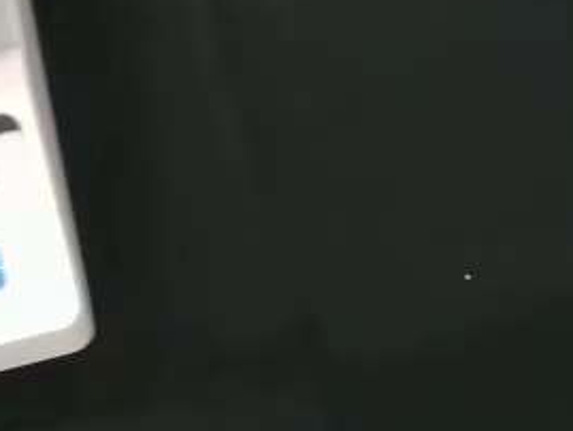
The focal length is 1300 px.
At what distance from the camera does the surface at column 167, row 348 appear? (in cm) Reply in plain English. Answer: The camera sees the surface at column 167, row 348 at a depth of 38.9 cm.
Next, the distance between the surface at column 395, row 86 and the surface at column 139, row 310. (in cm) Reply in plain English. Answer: The segment joining the surface at column 395, row 86 and the surface at column 139, row 310 has a length of 11.6 cm.
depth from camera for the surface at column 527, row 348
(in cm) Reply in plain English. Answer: The scene depth at the surface at column 527, row 348 is 38.7 cm.
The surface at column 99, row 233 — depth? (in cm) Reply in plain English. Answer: In this image, the depth of the surface at column 99, row 233 is roughly 41.0 cm.
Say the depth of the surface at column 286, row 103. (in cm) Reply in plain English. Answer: Along the camera's viewing axis, the surface at column 286, row 103 is 43.5 cm out.
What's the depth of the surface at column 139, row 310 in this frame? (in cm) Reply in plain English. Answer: The surface at column 139, row 310 appears at a camera distance of 39.6 cm.
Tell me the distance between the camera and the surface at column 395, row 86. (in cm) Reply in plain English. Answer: The surface at column 395, row 86 lies at roughly 43.7 cm from the camera.
